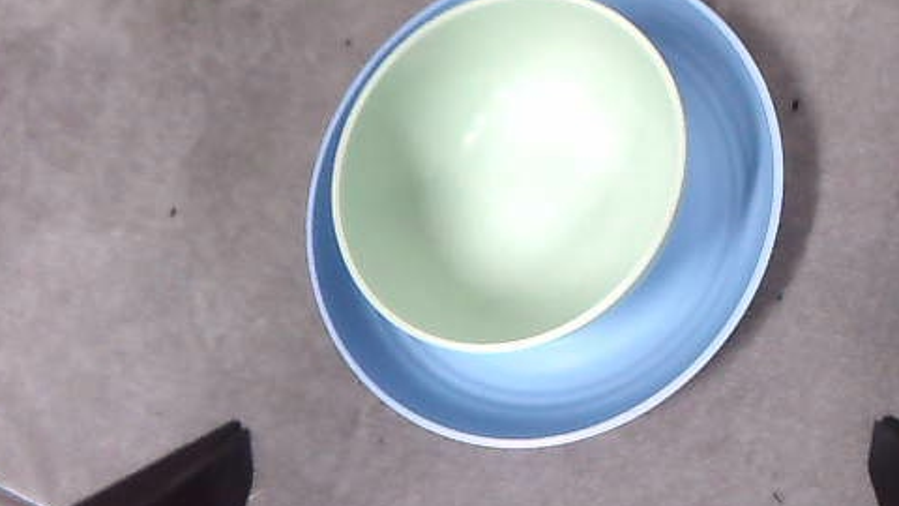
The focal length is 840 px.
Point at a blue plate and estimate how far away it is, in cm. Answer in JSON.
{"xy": [568, 388], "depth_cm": 32.7}
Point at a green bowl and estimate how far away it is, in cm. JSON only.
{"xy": [510, 163], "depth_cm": 36.2}
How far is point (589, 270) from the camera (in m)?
0.33
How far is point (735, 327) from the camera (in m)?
0.32
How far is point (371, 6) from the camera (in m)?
0.41
